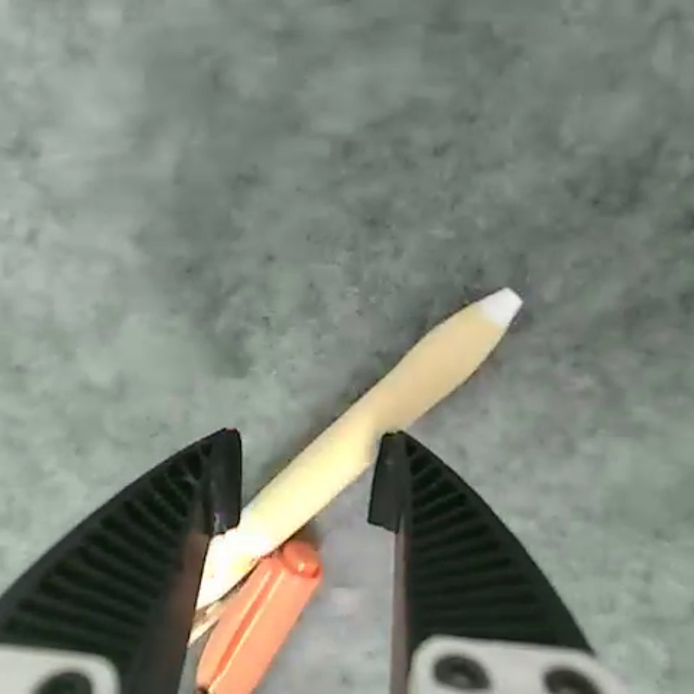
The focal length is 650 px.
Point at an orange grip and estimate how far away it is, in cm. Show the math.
Location: (255, 615)
Endpoints: (227, 598), (288, 635)
Span in pixels = √((288 - 227)² + (635 - 598)²) = 71 px
Actual span ≈ 1.6 cm
Depth = focal length · actual span / span in pixels = 650 · 1.6 / 71 = 14.6 cm
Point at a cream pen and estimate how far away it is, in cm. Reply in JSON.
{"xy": [401, 389], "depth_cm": 12.9}
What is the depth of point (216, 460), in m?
0.12
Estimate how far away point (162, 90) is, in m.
0.13
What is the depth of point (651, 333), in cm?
12.3
